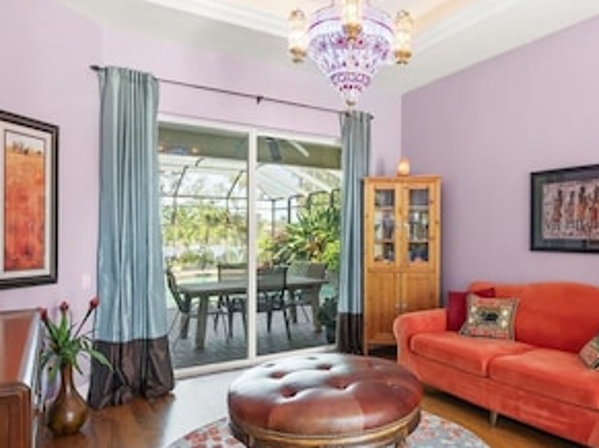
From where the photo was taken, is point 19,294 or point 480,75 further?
point 480,75

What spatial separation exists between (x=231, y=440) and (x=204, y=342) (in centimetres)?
203

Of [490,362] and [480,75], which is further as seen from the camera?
[480,75]

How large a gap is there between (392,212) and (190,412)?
8.73ft

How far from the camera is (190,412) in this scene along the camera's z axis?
3.71m

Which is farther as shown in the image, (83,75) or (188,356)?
(188,356)

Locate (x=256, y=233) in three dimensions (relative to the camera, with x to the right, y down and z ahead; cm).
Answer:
(-37, 11, 489)

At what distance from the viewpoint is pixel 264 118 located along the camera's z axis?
4868mm

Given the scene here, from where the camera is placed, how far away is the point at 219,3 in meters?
3.92

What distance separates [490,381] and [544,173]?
183 centimetres

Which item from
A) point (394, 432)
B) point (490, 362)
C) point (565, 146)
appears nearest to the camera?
point (394, 432)

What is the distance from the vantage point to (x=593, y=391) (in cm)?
249

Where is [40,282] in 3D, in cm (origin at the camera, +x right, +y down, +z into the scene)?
(-174, 42, 363)

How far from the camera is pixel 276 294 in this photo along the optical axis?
5235 mm

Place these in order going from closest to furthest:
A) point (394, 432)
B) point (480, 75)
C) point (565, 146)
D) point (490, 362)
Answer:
1. point (394, 432)
2. point (490, 362)
3. point (565, 146)
4. point (480, 75)

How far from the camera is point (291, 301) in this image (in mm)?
5410

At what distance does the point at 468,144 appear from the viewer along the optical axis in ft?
15.3

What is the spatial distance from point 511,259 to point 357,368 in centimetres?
226

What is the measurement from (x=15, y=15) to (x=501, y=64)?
3.72m

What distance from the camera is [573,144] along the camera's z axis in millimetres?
3690

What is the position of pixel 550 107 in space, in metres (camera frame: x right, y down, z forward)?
(2.09, -0.95, 3.87)

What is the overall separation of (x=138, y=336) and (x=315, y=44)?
265cm

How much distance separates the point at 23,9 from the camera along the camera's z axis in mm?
3532
